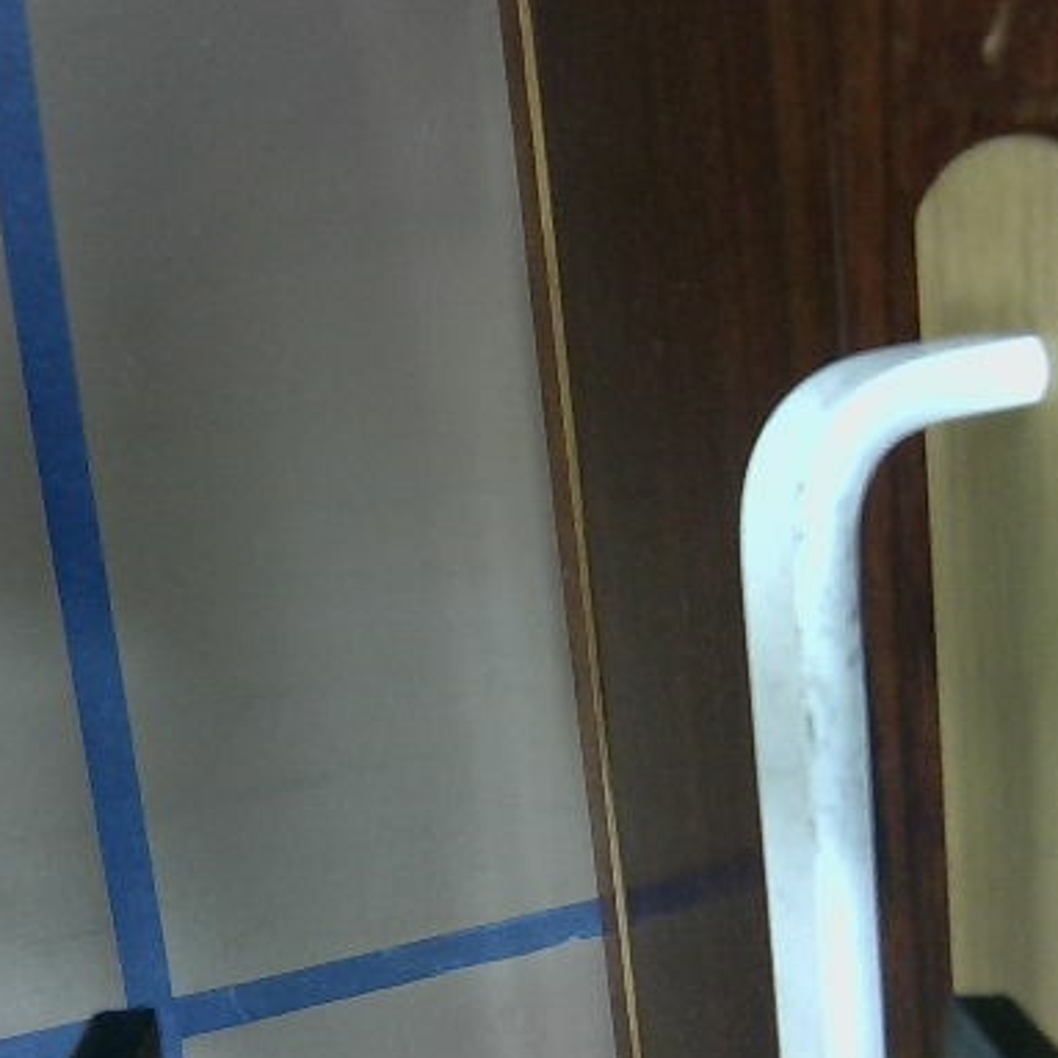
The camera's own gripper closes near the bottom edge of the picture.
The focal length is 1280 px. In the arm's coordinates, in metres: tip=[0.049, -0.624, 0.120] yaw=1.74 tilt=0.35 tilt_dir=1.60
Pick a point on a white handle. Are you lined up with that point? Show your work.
White handle: pixel (852, 412)
Spot straight below the gripper: (297, 742)
Error right in the image ≈ 0.027 m
Error up in the image ≈ 0.076 m
Image right, in the arm's axes = (cos(yaw), sin(yaw)) = (cos(1.74), sin(1.74)) = (-0.168, 0.986)
Image up, in the arm's axes = (-sin(yaw), cos(yaw)) = (-0.986, -0.168)
Move = error right × image right + error up × image up = 0.027 × (-0.168, 0.986) + 0.076 × (-0.986, -0.168) = (-0.079, 0.014) m
New position = tip + move = (0.049, -0.624) + (-0.079, 0.014) = (-0.030, -0.610) m
Length of the move = √((-0.079)² + 0.014²) = 0.080 m
Lined up (within 0.02 m)? 0.080 ≥ 0.02, so no
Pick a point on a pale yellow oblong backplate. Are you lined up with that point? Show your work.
Pale yellow oblong backplate: pixel (1017, 222)
Spot straight below the gripper: (297, 742)
Error right in the image ≈ 0.051 m
Error up in the image ≈ 0.097 m
Image right, in the arm's axes = (cos(yaw), sin(yaw)) = (cos(1.74), sin(1.74)) = (-0.168, 0.986)
Image up, in the arm's axes = (-sin(yaw), cos(yaw)) = (-0.986, -0.168)
Move = error right × image right + error up × image up = 0.051 × (-0.168, 0.986) + 0.097 × (-0.986, -0.168) = (-0.104, 0.034) m
New position = tip + move = (0.049, -0.624) + (-0.104, 0.034) = (-0.055, -0.590) m
Length of the move = √((-0.104)² + 0.034²) = 0.109 m
Lined up (within 0.02 m)? 0.109 ≥ 0.02, so no
